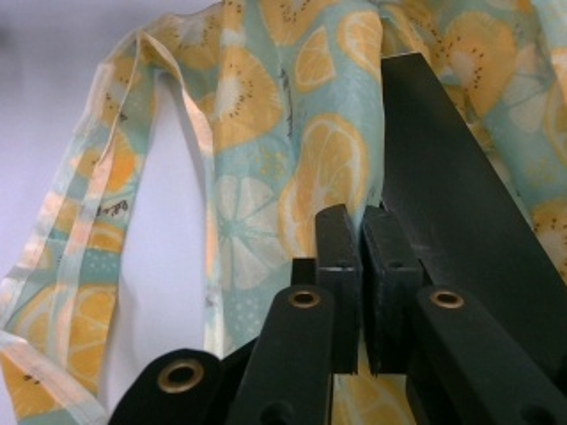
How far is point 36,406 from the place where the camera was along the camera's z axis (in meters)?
0.148

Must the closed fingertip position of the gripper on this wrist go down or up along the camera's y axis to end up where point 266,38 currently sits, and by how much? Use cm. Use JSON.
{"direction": "up", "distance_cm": 8.7}

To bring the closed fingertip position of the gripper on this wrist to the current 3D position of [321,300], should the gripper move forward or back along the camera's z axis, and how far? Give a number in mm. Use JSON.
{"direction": "back", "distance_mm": 41}

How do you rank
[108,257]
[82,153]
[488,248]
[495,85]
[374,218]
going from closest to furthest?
1. [374,218]
2. [488,248]
3. [495,85]
4. [108,257]
5. [82,153]

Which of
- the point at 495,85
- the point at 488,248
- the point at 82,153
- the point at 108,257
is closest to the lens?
the point at 488,248

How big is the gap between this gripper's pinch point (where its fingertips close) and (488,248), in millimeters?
54

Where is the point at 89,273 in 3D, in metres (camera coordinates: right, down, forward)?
(-0.085, 0.027, 0.178)

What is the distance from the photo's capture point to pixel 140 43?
21.8 centimetres

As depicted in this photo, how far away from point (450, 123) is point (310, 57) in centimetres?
6.4

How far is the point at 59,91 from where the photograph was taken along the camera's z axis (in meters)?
0.238

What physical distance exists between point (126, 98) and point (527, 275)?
0.679 feet

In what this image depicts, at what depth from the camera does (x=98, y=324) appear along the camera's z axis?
16.7cm

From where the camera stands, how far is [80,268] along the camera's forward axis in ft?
0.586

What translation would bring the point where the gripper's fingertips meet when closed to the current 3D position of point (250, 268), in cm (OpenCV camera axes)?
(-3.2, 1.6, 4.7)

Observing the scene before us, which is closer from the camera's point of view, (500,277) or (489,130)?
(500,277)

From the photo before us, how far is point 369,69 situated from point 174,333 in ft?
0.418

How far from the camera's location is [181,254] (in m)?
0.182

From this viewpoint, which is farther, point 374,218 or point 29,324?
point 29,324

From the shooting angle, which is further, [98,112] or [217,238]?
[98,112]

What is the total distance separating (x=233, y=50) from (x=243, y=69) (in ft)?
0.037

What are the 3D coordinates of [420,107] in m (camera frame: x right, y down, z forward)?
(0.059, -0.045, 0.161)

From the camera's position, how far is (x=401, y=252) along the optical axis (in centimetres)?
8.1

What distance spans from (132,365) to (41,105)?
163 mm

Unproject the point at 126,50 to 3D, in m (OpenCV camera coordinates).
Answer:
(-0.087, -0.091, 0.222)

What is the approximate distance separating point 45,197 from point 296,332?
0.605 feet

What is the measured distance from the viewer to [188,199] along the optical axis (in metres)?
0.197

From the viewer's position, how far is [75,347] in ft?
0.533
